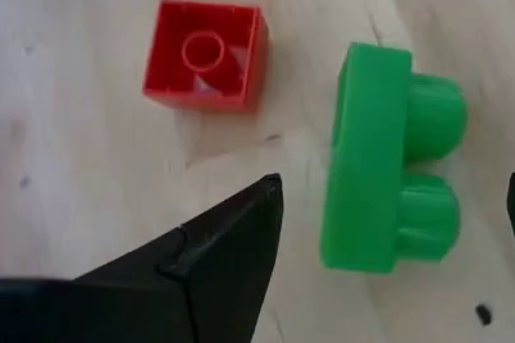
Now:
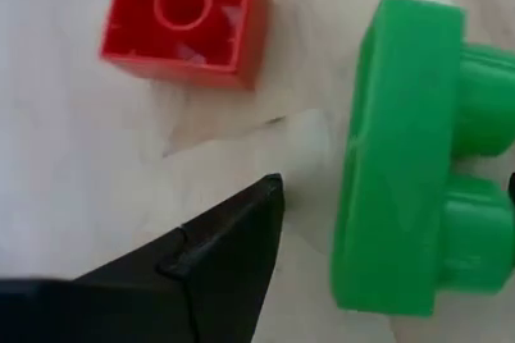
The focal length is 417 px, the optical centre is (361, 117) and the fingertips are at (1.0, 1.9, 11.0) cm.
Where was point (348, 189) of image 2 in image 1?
[330, 184]
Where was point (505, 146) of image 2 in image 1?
[448, 150]
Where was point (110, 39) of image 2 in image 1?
[149, 78]
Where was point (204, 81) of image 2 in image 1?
[218, 109]
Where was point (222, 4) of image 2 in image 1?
[233, 51]
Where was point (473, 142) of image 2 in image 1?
[425, 148]
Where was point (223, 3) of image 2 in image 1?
[234, 50]
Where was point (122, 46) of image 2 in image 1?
[158, 84]
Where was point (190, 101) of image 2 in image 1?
[206, 125]
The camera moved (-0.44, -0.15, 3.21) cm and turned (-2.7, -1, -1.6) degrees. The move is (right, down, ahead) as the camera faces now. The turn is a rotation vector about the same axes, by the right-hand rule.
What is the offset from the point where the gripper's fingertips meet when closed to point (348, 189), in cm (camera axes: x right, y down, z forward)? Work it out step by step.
Match in image 1: (330, 184)
Lens distortion: small
Corrected for the turn = (330, 184) rotated by (2.7, 1, 1.6) degrees = (336, 163)
Shift in y = 163 − 189 = -26 px
Pixels from centre = 163 − 117 = 46 px
Depth = (focal length × move down − pixels from centre × move ahead) / shift = (417 × (-0.15) − 46 × 3.21) / (-26) = (-62.55 − 147.66) / (-26) = -210.21 / (-26) = 8.1 cm
Right of the camera = (x − centre x) × depth / focal length = (348 − 361) × 8.1 / 417 = -0.3 cm
Down from the camera = (y − centre y) × depth / focal length = (189 − 117) × 8.1 / 417 = 1.4 cm
Offset = (right, down, depth) − fingertips = (-0.3, 1.4, 8.1) − (1.0, 1.9, 11.0) = (-1.3, -0.5, -2.9) cm
If I closed now, would that point be between the fingertips? maybe
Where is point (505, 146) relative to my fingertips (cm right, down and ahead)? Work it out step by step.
Match in image 1: (448, 150)
Lens distortion: small
Corrected for the turn = (448, 150) rotated by (2.7, 1, 1.6) degrees = (455, 133)
Shift in x = 455 − 505 = -50 px
Pixels from centre = 455 − 361 = 94 px
Depth = (focal length × move right − pixels from centre × move ahead) / shift = (417 × (-0.44) − 94 × 3.21) / (-50) = (-183.48 − 301.74) / (-50) = -485.22 / (-50) = 9.7 cm
Right of the camera = (x − centre x) × depth / focal length = (505 − 361) × 9.7 / 417 = 3.3 cm
Down from the camera = (y − centre y) × depth / focal length = (146 − 117) × 9.7 / 417 = 0.7 cm
Offset = (right, down, depth) − fingertips = (3.3, 0.7, 9.7) − (1.0, 1.9, 11.0) = (2.3, -1.2, -1.3) cm
If I closed now, would that point be between the fingertips? maybe
